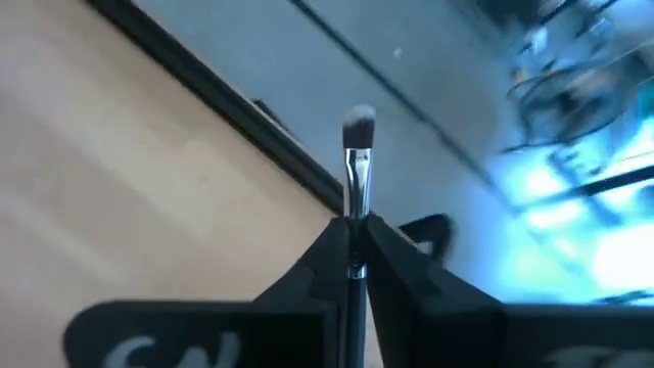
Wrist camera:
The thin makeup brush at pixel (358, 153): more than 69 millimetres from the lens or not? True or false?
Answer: True.
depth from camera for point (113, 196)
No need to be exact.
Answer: About 246 millimetres from the camera.
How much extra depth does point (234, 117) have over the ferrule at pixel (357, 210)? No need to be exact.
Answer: The gap is 201 millimetres.
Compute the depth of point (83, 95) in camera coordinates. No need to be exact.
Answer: Approximately 260 millimetres.
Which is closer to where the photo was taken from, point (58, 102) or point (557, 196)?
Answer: It's point (58, 102).
